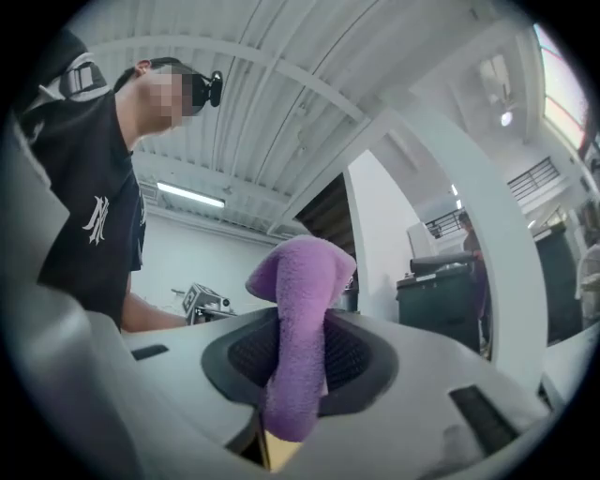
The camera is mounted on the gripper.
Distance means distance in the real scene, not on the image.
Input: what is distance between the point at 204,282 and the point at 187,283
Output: 36 cm
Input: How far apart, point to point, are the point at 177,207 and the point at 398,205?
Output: 453 cm
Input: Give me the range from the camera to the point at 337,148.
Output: 131 cm
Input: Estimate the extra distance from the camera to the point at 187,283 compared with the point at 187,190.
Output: 65 cm
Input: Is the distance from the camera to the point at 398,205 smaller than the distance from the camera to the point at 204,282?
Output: yes
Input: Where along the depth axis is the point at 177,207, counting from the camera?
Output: 270 cm
